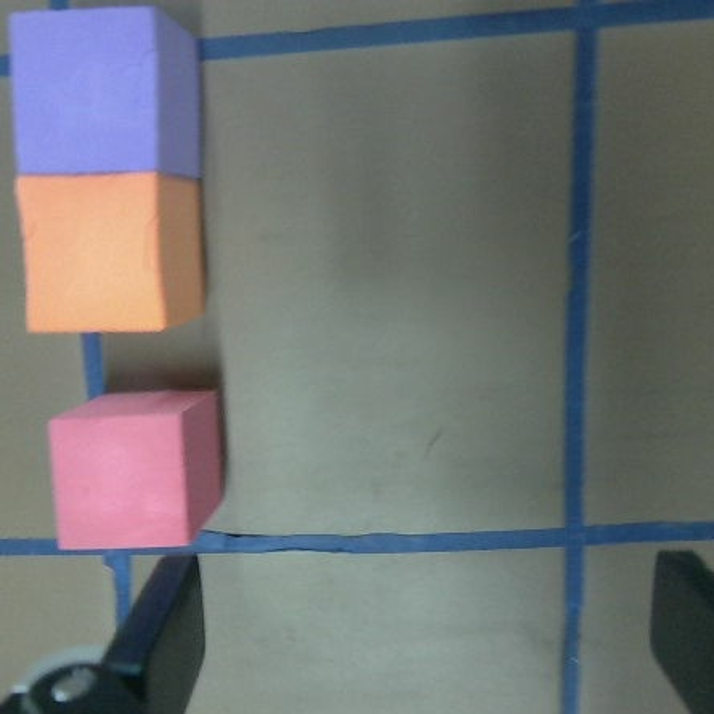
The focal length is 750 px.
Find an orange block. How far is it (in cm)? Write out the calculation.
Pixel: (111, 239)
Endpoints: (24, 255), (201, 250)
Apparent span = sqrt((201 - 24)^2 + (255 - 250)^2) = 177 px
Physical span ≈ 7.4 cm
Depth = focal length * physical span / apparent span = 750 * 7.4 / 177 = 31.4 cm
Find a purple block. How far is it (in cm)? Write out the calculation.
Pixel: (105, 79)
Endpoints: (13, 95), (199, 91)
Apparent span = sqrt((199 - 13)^2 + (95 - 91)^2) = 186 px
Physical span ≈ 7.5 cm
Depth = focal length * physical span / apparent span = 750 * 7.5 / 186 = 30.2 cm
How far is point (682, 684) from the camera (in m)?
0.129
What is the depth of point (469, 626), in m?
0.385
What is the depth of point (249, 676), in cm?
39.8
